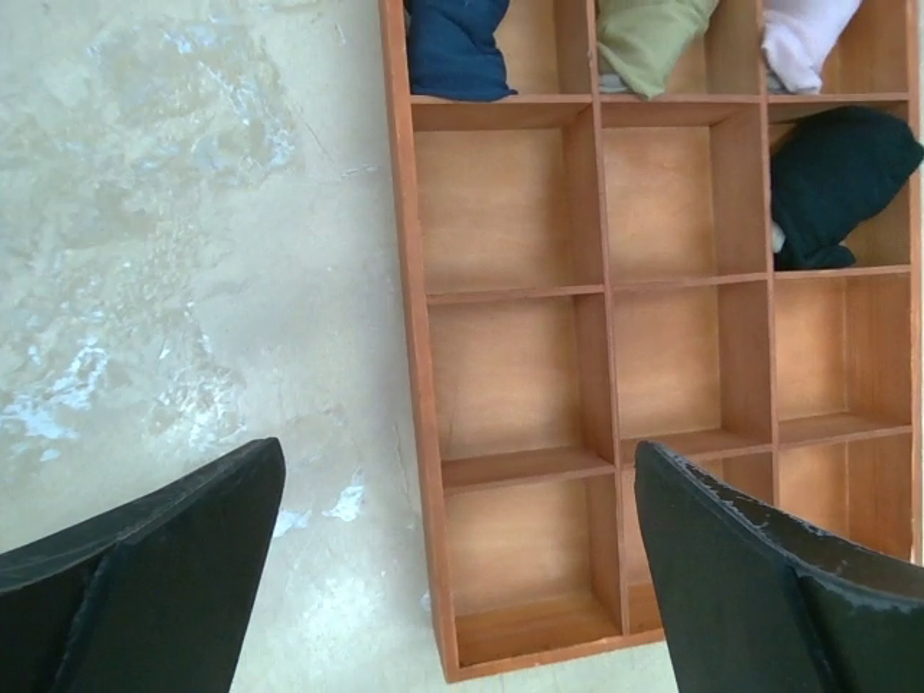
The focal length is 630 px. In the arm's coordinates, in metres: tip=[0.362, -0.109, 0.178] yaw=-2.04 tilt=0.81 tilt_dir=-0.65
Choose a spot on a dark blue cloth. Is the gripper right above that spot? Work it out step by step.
Dark blue cloth: at (455, 61)
Going straight down, the gripper lands at: (416, 393)
Gap right in the image ≈ 0.016 m
Gap up in the image ≈ 0.141 m
Image right, in the arm's axes = (cos(yaw), sin(yaw)) = (cos(-2.04), sin(-2.04)) = (-0.452, -0.892)
Image up, in the arm's axes = (-sin(yaw), cos(yaw)) = (0.892, -0.452)
Move = gap right × image right + gap up × image up = 0.016 × (-0.452, -0.892) + 0.141 × (0.892, -0.452) = (0.119, -0.078) m
Target = tip + move = (0.362, -0.109) + (0.119, -0.078) = (0.481, -0.187) m
Length of the move = √(0.119² + (-0.078)²) = 0.142 m
Lined up (within 0.02 m)? 0.142 ≥ 0.02, so no
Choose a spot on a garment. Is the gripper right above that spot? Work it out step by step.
Garment: at (846, 159)
Going straight down, the gripper lands at: (416, 393)
Gap right in the image ≈ 0.208 m
Gap up in the image ≈ 0.111 m
Image right, in the arm's axes = (cos(yaw), sin(yaw)) = (cos(-2.04), sin(-2.04)) = (-0.452, -0.892)
Image up, in the arm's axes = (-sin(yaw), cos(yaw)) = (0.892, -0.452)
Move = gap right × image right + gap up × image up = 0.208 × (-0.452, -0.892) + 0.111 × (0.892, -0.452) = (0.005, -0.236) m
Target = tip + move = (0.362, -0.109) + (0.005, -0.236) = (0.367, -0.345) m
Length of the move = √(0.005² + (-0.236)²) = 0.236 m
Lined up (within 0.02 m)? 0.236 ≥ 0.02, so no
